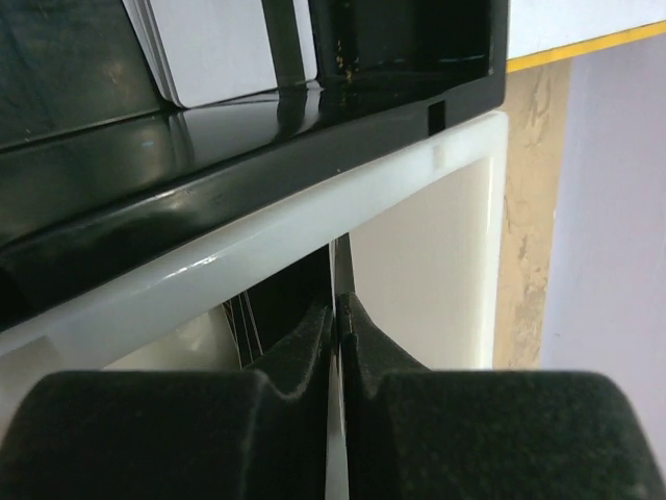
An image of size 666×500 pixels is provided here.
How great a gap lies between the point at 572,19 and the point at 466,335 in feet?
0.516

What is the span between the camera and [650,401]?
0.451 metres

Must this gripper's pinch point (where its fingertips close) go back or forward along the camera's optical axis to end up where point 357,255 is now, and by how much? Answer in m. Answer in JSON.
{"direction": "forward", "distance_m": 0.026}

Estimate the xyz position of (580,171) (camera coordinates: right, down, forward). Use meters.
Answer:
(0.236, -0.083, 0.398)

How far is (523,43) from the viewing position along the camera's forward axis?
0.191m

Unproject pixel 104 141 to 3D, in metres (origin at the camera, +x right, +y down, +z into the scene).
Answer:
(-0.056, -0.027, 0.096)

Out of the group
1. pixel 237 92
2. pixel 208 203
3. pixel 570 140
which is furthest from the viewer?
pixel 570 140

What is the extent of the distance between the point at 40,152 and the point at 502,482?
0.369 feet

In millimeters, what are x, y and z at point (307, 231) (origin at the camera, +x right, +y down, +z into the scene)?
(-6, -4, 76)

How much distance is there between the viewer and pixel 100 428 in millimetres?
32

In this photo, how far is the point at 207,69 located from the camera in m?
0.121

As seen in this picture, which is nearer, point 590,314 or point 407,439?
point 407,439

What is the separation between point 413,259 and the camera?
6.07 inches

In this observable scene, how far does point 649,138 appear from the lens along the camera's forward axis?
0.348 m

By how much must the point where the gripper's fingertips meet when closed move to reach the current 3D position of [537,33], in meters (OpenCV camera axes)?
(0.094, -0.120, 0.040)

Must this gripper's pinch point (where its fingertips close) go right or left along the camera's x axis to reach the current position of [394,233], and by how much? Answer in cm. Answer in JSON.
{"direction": "right", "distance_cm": 2.2}

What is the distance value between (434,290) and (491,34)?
8.6 cm

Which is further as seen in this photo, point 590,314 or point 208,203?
point 590,314

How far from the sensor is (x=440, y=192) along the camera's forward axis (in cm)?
13.1

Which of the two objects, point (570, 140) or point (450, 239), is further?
point (570, 140)

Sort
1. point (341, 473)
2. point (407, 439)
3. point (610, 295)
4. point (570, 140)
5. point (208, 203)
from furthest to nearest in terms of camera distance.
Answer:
point (610, 295), point (570, 140), point (341, 473), point (208, 203), point (407, 439)

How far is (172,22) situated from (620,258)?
0.448 m

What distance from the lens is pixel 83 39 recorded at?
105 mm

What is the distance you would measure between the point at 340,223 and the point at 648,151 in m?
0.392

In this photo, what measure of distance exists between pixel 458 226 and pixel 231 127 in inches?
3.11

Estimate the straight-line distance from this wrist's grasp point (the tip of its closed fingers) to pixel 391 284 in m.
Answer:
0.029

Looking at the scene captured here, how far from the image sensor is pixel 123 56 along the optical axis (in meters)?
0.112
